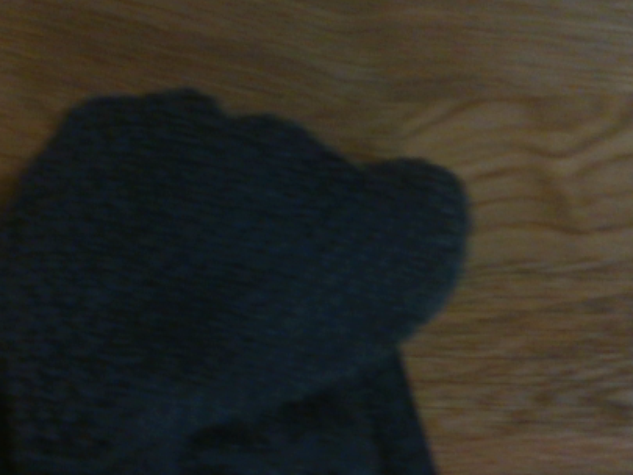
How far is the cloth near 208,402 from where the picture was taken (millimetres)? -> Estimated at 245 mm.
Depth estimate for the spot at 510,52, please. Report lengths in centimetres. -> It's about 29.9 cm away.
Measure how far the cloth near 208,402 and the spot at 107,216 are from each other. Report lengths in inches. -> Roughly 2.2 in in a straight line.
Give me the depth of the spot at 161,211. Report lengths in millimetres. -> I'd estimate 252 mm.
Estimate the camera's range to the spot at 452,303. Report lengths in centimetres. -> That's 28.2 cm.
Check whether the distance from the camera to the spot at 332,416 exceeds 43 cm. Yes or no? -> No
